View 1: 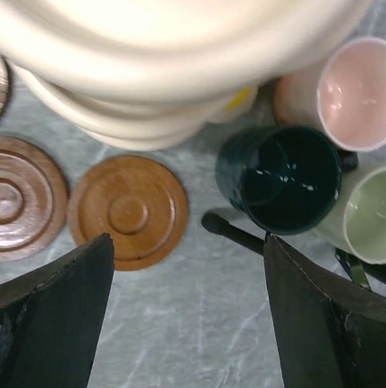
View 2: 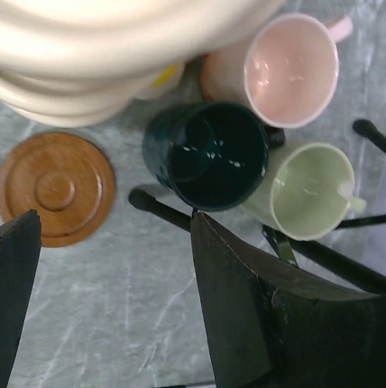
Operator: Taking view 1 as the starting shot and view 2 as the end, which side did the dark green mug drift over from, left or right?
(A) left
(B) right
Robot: (B) right
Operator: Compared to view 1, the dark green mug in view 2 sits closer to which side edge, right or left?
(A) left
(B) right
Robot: (A) left
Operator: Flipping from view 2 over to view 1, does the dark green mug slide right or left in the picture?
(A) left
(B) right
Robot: (B) right
